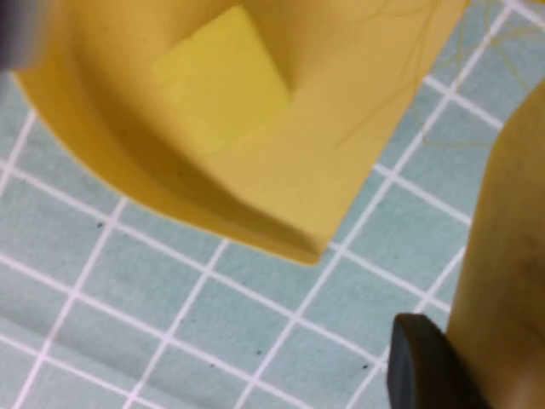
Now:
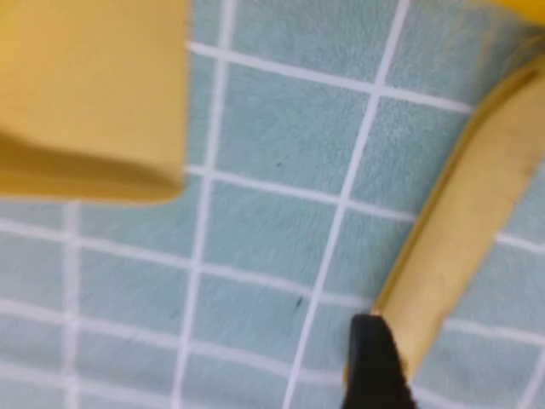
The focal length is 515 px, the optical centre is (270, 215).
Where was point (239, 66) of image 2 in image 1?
[400, 186]
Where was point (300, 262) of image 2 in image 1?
[377, 334]
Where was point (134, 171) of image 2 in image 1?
[288, 234]
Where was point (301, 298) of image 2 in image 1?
[367, 363]
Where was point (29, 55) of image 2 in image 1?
[255, 133]
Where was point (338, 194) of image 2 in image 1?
[425, 291]
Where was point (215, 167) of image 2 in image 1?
[349, 248]
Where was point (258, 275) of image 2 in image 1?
[341, 336]
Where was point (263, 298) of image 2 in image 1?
[336, 356]
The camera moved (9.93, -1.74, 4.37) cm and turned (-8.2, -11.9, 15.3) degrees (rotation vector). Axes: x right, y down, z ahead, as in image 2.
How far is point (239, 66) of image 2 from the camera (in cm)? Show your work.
In image 1: (400, 186)
Lens distortion: small
Corrected for the turn = (400, 186) rotated by (8.2, 11.9, -15.3) degrees = (501, 54)
Parallax in x = 501 - 239 = 262 px
Pixels from centre = 501 - 270 = 231 px
Depth = (focal length * move right - pixels from centre * move ahead) / parallax = (515 * 9.93 - 231 * 4.37) / 262 = (5113.95 - 1009.47) / 262 = 4104.48 / 262 = 15.7 cm
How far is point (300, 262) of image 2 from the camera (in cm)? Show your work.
In image 1: (377, 334)
Lens distortion: small
Corrected for the turn = (377, 334) rotated by (8.2, 11.9, -15.3) degrees = (511, 216)
Parallax in x = 511 - 300 = 211 px
Pixels from centre = 511 - 270 = 241 px
Depth = (focal length * move right - pixels from centre * move ahead) / parallax = (515 * 9.93 - 241 * 4.37) / 211 = (5113.95 - 1053.17) / 211 = 4060.78 / 211 = 19.2 cm
